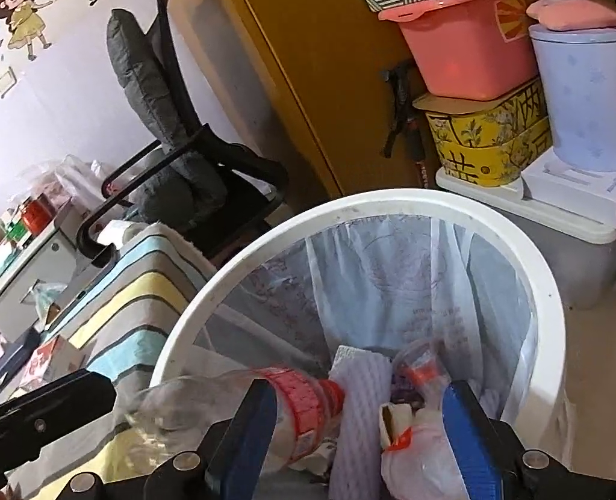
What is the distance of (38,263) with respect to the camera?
0.823 meters

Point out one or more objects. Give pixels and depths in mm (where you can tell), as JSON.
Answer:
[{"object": "white bin", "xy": [540, 283], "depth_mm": 139}, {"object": "plastic bottle", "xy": [299, 410]}]

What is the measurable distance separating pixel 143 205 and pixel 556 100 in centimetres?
73.3

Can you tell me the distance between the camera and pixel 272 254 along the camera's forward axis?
11.14 inches

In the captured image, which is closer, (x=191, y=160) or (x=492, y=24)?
(x=492, y=24)

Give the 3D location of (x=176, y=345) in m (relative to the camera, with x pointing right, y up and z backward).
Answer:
(-0.092, -0.063, -0.238)

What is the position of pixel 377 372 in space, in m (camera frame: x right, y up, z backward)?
(0.047, -0.084, -0.241)

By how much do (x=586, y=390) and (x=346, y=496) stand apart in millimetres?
579

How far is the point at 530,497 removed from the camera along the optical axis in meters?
0.052

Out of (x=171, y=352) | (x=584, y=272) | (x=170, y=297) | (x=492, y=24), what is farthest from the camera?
(x=584, y=272)

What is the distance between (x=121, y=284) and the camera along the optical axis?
39.1 cm

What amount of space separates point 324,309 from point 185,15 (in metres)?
0.864

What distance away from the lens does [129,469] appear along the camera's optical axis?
17.4cm

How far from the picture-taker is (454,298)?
0.247m

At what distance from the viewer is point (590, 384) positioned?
1.621 ft

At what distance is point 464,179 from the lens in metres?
0.704

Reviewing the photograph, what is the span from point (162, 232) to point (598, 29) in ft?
2.270

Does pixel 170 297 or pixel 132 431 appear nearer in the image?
pixel 132 431
